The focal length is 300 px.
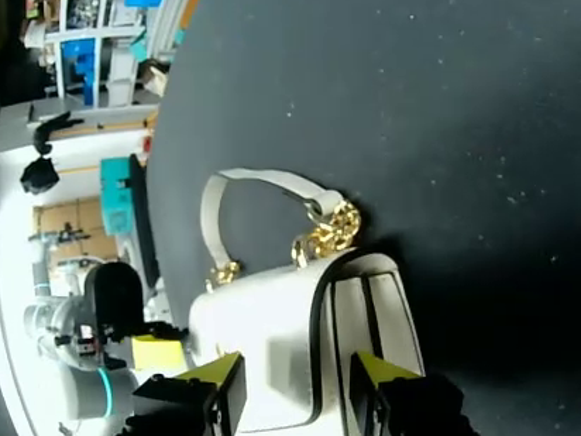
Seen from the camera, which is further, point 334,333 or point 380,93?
point 380,93

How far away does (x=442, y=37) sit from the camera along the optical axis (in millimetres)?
90

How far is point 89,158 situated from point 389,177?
12.770 ft

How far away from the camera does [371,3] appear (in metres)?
0.11

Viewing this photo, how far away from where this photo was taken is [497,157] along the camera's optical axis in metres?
0.08

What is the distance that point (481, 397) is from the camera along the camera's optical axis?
8.6 centimetres

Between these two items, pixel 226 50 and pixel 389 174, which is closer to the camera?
pixel 389 174

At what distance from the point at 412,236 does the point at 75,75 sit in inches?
159.28

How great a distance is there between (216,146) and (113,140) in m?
3.54

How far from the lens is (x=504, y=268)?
0.08 m

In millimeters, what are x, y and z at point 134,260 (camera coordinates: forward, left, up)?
(1476, 859, -218)

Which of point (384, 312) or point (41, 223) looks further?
point (41, 223)

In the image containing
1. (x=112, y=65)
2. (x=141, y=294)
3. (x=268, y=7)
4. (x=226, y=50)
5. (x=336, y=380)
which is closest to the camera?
(x=336, y=380)

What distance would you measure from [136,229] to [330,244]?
1.39 meters

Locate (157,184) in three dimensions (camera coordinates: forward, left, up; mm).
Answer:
(621, 297, 80)

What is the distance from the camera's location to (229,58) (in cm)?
24.7

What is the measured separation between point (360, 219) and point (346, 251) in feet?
0.07

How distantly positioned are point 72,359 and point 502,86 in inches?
17.84

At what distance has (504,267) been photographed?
81 mm

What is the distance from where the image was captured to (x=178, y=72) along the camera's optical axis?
0.41 m

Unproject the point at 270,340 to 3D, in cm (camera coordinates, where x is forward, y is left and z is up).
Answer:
(11.6, 0.9, -5.1)

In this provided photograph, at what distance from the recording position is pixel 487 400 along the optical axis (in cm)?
8.3

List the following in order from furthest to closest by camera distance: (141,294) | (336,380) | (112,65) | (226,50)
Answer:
(112,65), (141,294), (226,50), (336,380)
